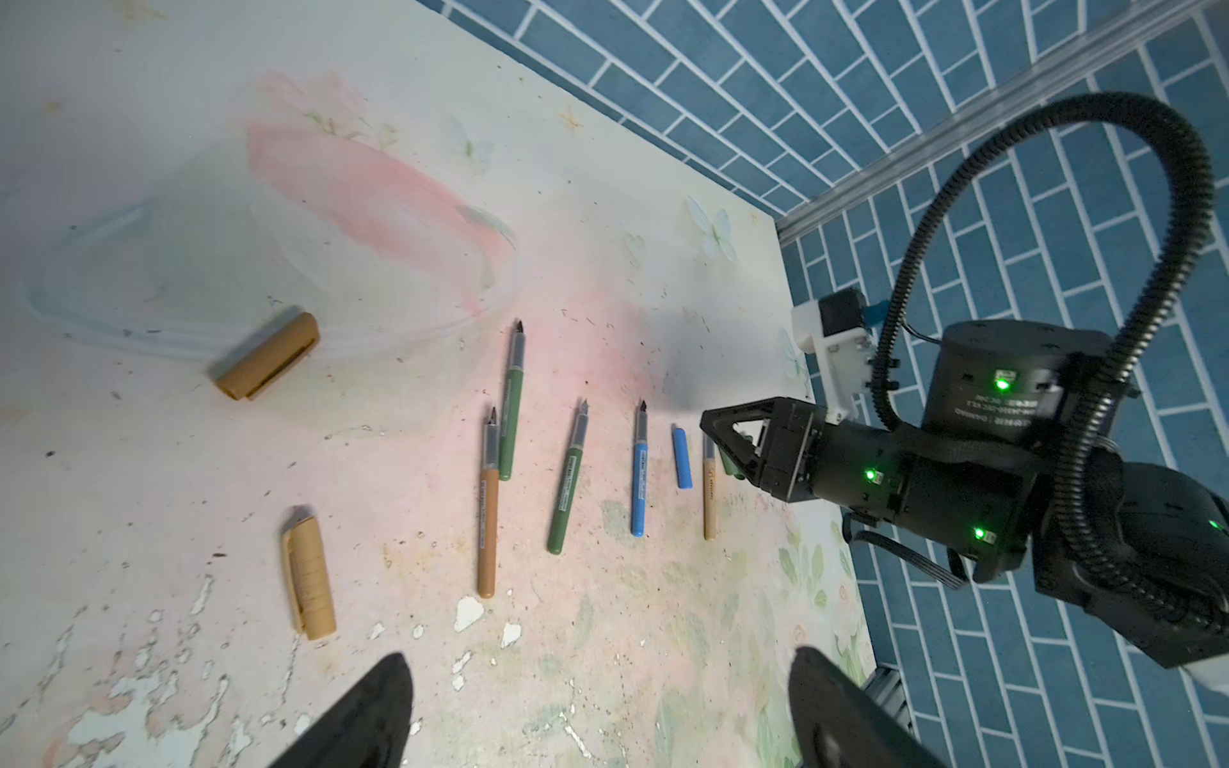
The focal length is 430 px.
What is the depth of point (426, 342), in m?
0.29
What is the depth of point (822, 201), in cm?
71.3
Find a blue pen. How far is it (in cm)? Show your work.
Position in the image: (642, 414)
Endpoints: (638, 536), (642, 401)
Size in the image = sqrt((642 - 638)^2 + (536 - 401)^2) = 135 px
Real size: about 11.9 cm
Depth = focal length * real size / size in the image = 430 * 11.9 / 135 = 37.9 cm
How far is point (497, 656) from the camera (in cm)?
28.2
